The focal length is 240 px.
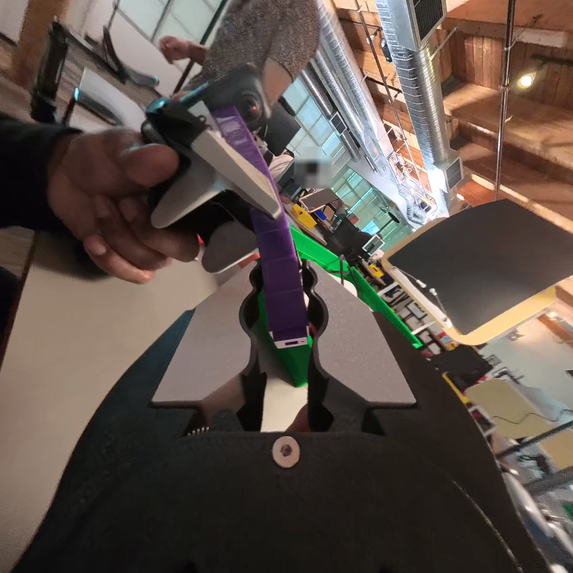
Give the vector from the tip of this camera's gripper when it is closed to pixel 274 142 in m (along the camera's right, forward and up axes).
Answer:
(-0.224, 4.234, 2.608)

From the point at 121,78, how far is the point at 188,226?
559mm

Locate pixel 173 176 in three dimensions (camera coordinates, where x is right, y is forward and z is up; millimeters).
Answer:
(-68, 144, 66)

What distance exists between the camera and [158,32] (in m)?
4.443

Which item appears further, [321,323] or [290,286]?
[290,286]

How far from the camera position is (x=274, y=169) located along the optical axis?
2.326 m

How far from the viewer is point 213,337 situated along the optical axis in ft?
0.270

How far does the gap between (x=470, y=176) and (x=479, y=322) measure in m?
6.012

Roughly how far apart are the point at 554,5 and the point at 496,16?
38.9 cm

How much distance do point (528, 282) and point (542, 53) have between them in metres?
3.521

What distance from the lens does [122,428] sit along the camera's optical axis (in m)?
0.058

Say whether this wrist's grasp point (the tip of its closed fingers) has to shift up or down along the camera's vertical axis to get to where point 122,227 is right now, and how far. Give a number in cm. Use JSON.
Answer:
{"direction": "up", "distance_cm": 2.7}

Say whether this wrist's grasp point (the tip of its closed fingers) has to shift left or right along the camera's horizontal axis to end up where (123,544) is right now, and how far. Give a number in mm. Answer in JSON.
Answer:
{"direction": "left", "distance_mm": 24}

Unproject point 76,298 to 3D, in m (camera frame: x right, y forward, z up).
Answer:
(-0.148, 0.170, -0.008)

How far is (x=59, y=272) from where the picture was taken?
6.84 inches

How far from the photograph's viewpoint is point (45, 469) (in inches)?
4.23

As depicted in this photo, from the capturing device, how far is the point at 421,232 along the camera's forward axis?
2.343ft

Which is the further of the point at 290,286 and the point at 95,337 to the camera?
the point at 95,337

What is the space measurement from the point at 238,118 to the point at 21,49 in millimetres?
3094

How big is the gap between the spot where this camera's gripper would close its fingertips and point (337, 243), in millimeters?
4279

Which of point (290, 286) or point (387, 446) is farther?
point (290, 286)

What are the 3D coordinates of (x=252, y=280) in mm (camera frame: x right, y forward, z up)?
(-17, 117, 3)

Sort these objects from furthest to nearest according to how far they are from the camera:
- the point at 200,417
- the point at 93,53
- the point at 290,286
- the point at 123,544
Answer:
1. the point at 93,53
2. the point at 290,286
3. the point at 200,417
4. the point at 123,544

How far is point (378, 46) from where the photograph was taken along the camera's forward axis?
3.837 m

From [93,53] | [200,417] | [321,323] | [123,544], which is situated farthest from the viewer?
[93,53]

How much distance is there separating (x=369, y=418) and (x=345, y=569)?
30mm

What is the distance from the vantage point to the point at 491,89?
10.234 feet
